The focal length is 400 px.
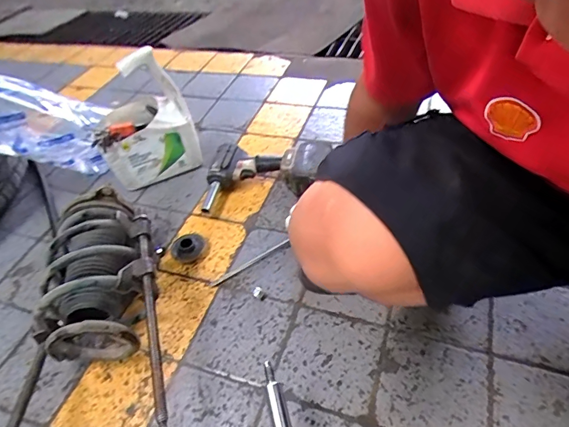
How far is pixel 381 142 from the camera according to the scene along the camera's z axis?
337 mm

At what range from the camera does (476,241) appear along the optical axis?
31.0cm

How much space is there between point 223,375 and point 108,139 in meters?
0.55

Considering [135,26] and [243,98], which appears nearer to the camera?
[243,98]

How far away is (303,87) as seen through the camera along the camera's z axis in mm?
1174

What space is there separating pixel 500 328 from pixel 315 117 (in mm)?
678

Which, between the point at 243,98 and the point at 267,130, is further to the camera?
the point at 243,98

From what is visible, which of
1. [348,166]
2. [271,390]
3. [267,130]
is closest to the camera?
[348,166]

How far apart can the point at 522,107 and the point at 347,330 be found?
18.25 inches

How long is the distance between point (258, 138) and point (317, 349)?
1.921 ft

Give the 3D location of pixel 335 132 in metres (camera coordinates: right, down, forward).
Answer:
(0.131, -0.210, 1.025)

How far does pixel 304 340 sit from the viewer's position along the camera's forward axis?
649mm

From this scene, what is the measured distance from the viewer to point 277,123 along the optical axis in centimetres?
106.1

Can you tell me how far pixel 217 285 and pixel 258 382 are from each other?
0.20 m

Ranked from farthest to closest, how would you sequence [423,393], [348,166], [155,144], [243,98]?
[243,98] > [155,144] > [423,393] > [348,166]

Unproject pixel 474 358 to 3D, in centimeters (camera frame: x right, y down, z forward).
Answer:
(28.8, 21.9, 60.0)

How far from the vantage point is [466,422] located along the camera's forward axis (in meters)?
0.54

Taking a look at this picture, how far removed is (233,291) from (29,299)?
41.9cm

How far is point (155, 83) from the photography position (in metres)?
1.33

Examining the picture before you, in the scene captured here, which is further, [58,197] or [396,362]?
[58,197]

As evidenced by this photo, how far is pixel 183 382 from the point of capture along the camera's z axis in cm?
63.0

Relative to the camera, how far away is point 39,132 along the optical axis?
3.339 feet

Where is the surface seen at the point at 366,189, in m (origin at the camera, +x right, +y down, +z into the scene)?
(0.061, -0.018, 0.297)
